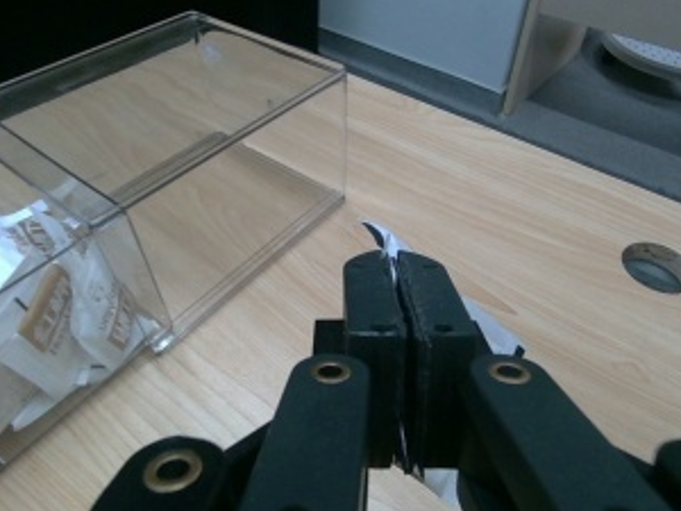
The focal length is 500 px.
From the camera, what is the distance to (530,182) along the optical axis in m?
0.42

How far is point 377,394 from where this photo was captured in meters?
0.08

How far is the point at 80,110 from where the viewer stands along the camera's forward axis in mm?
353

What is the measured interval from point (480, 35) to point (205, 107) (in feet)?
4.23

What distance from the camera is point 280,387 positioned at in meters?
0.29

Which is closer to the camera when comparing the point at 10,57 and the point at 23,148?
the point at 23,148

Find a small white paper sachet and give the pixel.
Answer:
(377, 235)

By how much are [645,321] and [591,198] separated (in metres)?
0.12

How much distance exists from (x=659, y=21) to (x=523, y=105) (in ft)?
1.60

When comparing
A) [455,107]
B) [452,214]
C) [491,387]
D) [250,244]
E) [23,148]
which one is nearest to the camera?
[491,387]

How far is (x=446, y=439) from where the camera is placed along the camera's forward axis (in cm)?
7.9

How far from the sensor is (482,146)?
17.78 inches

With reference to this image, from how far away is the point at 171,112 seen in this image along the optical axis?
1.363ft

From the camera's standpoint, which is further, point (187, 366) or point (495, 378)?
point (187, 366)

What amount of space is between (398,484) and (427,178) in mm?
253

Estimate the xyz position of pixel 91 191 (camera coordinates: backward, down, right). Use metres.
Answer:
(-0.241, -0.031, -0.121)

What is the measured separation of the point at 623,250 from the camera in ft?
1.18

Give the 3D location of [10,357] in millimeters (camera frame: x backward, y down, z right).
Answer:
(-229, 48, -153)
